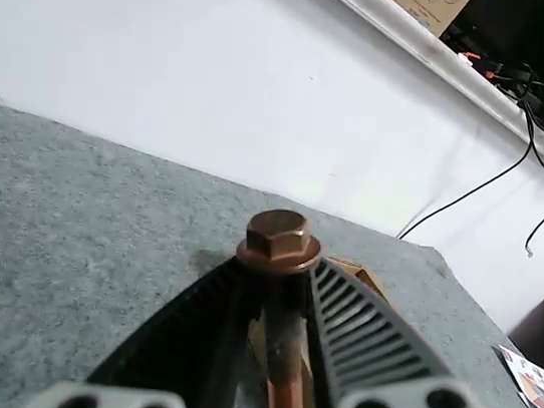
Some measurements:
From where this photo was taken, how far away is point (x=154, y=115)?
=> About 18.6in.
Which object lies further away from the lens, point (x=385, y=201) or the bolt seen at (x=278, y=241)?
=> Point (x=385, y=201).
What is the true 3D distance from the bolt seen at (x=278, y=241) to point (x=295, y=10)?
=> About 15.7in.
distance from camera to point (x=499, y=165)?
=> About 29.4in.
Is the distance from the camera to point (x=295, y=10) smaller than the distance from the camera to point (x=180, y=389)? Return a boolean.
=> False
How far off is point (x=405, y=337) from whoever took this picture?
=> About 3.7in.
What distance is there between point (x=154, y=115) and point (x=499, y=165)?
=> About 22.6in.
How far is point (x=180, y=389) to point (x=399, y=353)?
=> About 1.7in.
